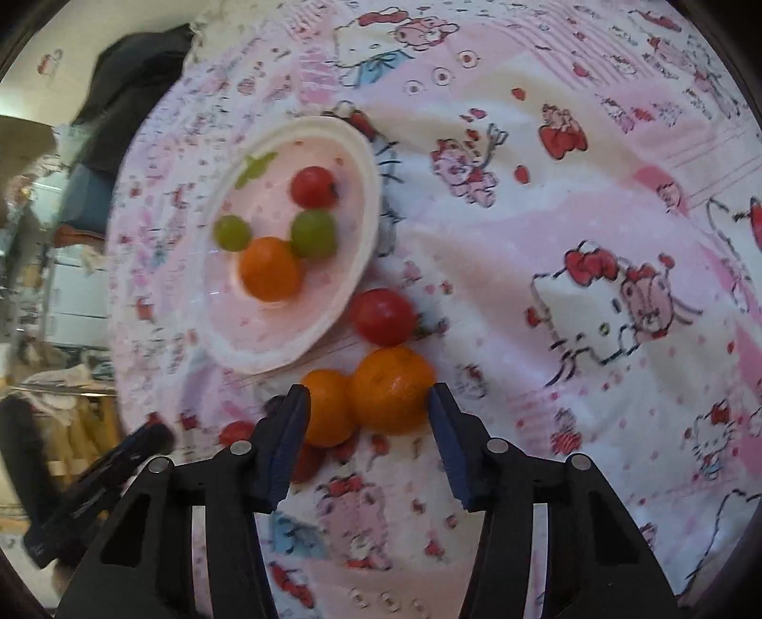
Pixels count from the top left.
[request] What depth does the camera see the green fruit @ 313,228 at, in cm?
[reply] Approximately 16.9 centimetres.
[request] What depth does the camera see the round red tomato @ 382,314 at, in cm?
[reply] Approximately 13.8 centimetres.
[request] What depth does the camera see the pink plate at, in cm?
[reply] Approximately 21.0 centimetres.
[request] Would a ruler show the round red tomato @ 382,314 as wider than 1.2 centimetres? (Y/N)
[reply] Y.
